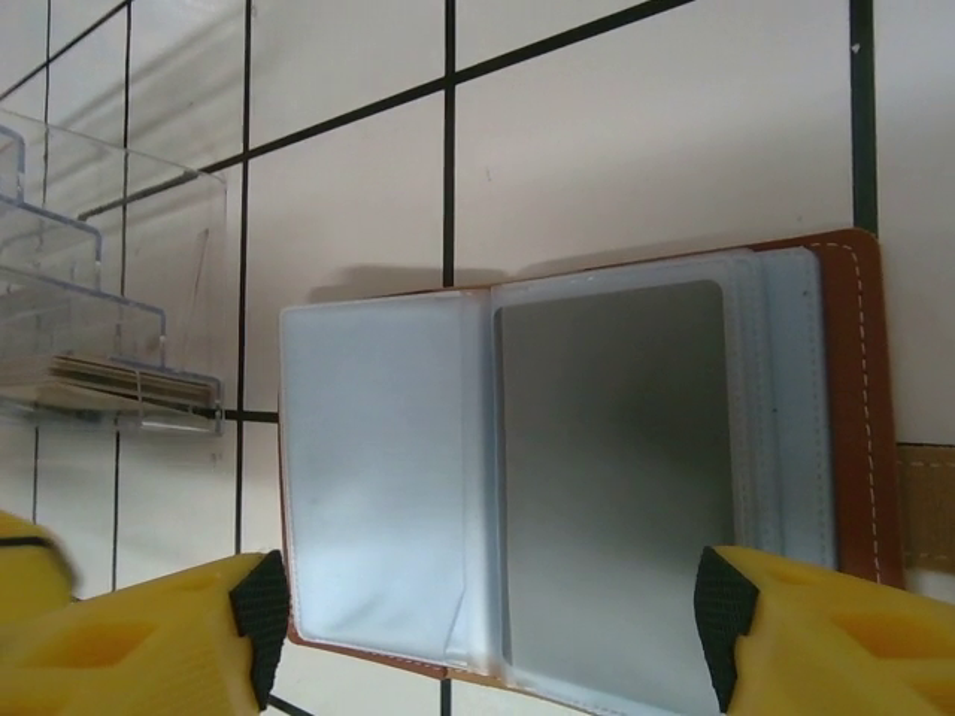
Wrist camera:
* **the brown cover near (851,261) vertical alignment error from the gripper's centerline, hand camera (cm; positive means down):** -4.1
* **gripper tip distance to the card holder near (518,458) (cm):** 4.7
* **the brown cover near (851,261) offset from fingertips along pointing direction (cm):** 3.7
